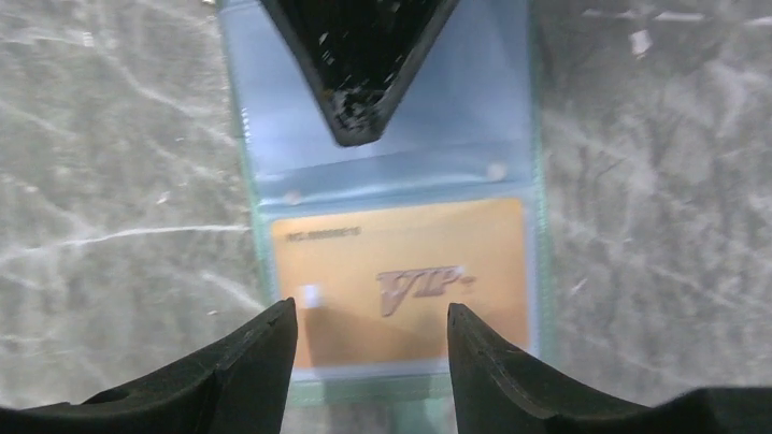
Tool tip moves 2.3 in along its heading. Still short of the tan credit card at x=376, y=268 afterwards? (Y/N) N.
